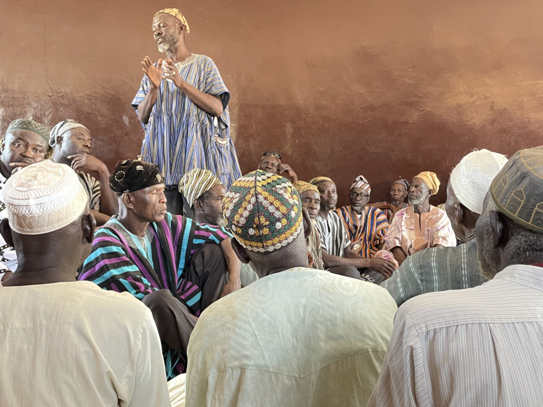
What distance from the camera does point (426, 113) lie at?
7.68 metres

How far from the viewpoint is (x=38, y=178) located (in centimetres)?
160

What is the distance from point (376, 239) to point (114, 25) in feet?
13.7

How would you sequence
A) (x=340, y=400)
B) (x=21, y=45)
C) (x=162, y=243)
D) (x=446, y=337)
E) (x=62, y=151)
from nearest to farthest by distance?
1. (x=446, y=337)
2. (x=340, y=400)
3. (x=162, y=243)
4. (x=62, y=151)
5. (x=21, y=45)

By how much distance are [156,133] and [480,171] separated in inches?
146

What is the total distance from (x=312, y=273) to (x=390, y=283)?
76cm

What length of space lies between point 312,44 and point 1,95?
3.95 metres

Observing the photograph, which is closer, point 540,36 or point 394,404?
point 394,404

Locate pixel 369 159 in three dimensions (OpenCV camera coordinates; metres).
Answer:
(1.37, -0.61, 7.87)

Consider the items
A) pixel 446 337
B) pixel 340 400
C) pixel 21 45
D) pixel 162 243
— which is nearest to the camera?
pixel 446 337

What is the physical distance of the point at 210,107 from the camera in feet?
16.2

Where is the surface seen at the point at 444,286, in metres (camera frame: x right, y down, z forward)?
(0.62, 0.30, 2.00)

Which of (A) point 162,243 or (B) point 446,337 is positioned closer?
(B) point 446,337

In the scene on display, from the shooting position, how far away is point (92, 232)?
1.72 meters

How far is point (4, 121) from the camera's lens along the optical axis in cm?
669

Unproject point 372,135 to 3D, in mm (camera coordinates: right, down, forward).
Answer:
(1397, -940, 7830)

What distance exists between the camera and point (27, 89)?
22.2 feet

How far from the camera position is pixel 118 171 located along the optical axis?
11.1ft

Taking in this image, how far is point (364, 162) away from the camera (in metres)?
7.87

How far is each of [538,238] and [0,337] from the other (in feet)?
4.32

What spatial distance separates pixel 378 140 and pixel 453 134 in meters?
1.01

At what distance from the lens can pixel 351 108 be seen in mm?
7809
